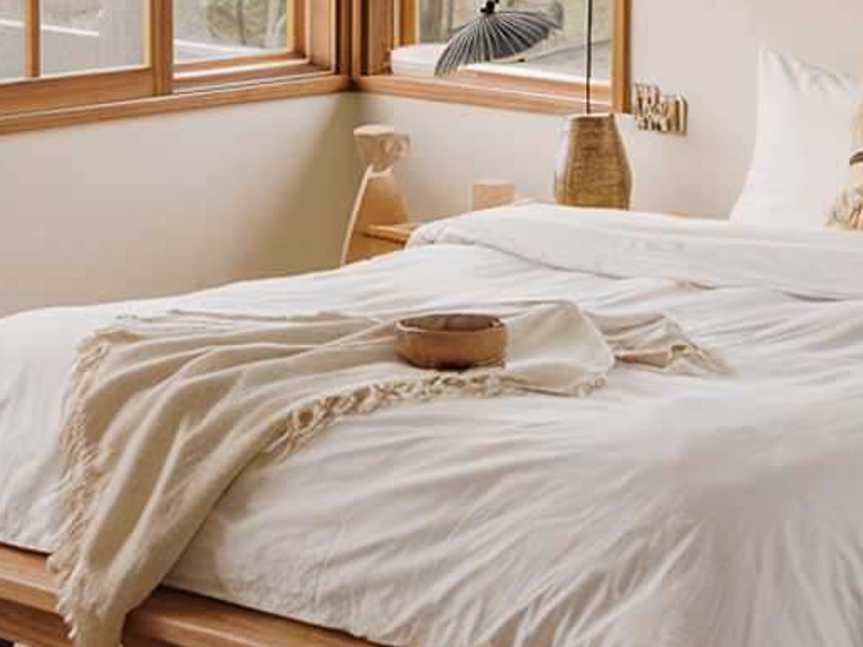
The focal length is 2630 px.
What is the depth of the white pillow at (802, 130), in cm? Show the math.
Opposite edges: (799, 59), (768, 228)
True span ~ 33.0 cm
Apparent span = sqrt((799 - 768)**2 + (228 - 59)**2) = 172 px
Depth = focal length * true span / apparent span = 2630 * 33.0 / 172 = 504.6 cm
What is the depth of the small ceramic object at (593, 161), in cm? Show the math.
Opposite edges: (593, 112), (593, 209)
True span ~ 19.5 cm
Apparent span = 209 - 112 = 97 px
Depth = focal length * true span / apparent span = 2630 * 19.5 / 97 = 528.7 cm
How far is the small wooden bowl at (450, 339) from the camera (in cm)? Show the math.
Opposite edges: (393, 342), (508, 342)
True span ~ 16.4 cm
Apparent span = 508 - 393 = 115 px
Depth = focal length * true span / apparent span = 2630 * 16.4 / 115 = 375.1 cm
